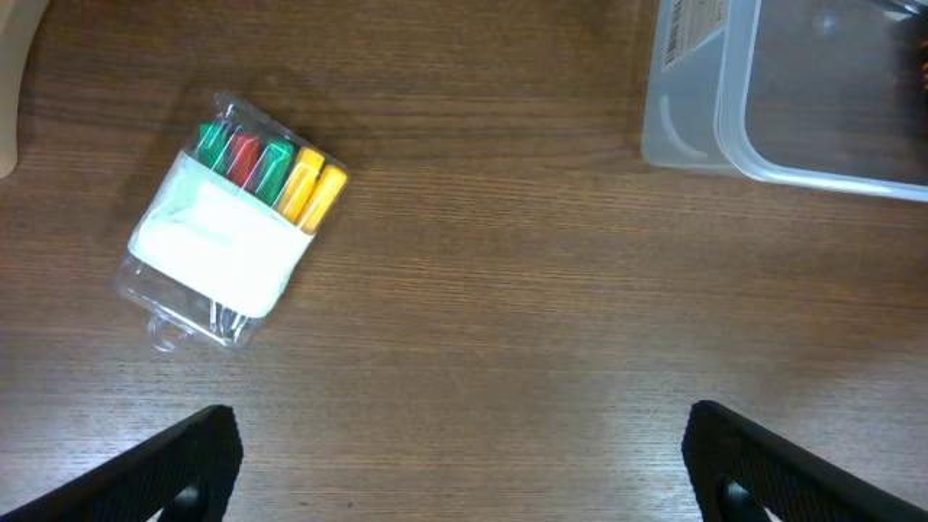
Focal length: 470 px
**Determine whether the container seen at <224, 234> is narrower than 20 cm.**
yes

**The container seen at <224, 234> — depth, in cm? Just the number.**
21.6

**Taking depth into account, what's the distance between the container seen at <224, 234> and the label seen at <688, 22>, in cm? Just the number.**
23.1

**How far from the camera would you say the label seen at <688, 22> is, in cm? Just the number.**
20.8

